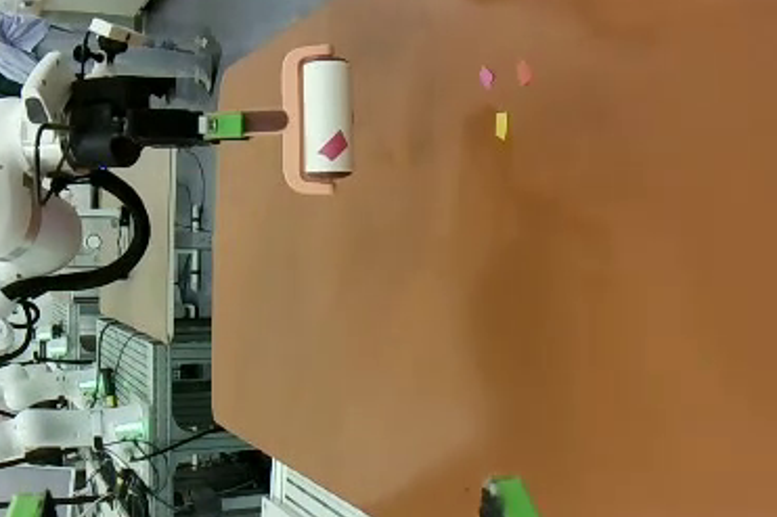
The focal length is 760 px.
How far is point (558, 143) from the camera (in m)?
0.549
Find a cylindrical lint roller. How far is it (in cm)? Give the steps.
Position in the image: (327, 82)
Edges: (327, 59), (327, 174)
Size in the image = 174 − 59 = 115 px
Physical size ≈ 10.5 cm
Distance = focal length × physical size ÷ size in the image = 760 × 10.5 ÷ 115 = 69.4 cm
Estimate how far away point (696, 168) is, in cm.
42.7
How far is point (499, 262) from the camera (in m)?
0.618
